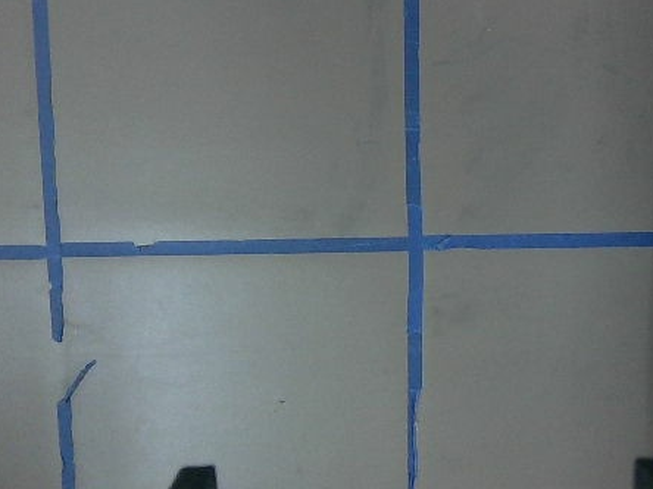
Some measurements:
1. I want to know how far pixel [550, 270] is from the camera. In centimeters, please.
45.4 cm.
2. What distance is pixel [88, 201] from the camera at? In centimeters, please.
47.1 cm.
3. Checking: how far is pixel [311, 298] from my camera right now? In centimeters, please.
46.9 cm.
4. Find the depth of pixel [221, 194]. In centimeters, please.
46.4 cm.
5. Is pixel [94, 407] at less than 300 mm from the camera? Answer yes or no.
No.
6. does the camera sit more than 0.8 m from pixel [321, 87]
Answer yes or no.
No.
